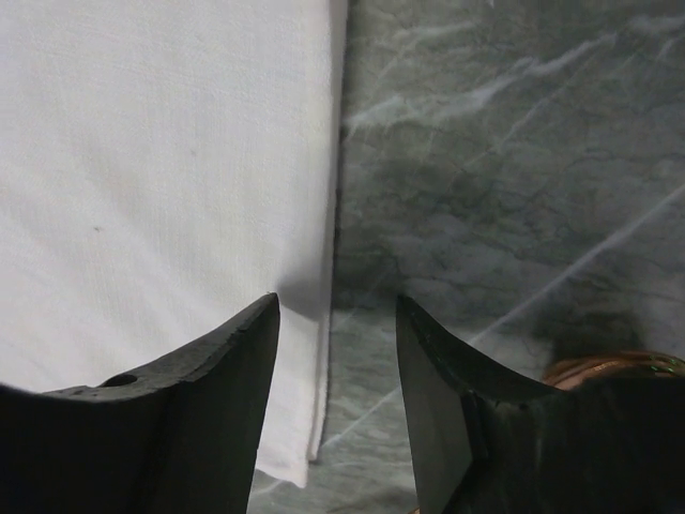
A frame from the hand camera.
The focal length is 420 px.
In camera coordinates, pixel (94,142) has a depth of 13.7cm.
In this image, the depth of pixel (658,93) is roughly 10.1cm.
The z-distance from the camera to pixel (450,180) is 12.2cm.
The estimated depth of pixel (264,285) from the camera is 15.7cm.
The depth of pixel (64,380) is 21.9cm.
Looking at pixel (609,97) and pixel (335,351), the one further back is pixel (335,351).
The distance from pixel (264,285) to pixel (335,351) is 4.0cm.
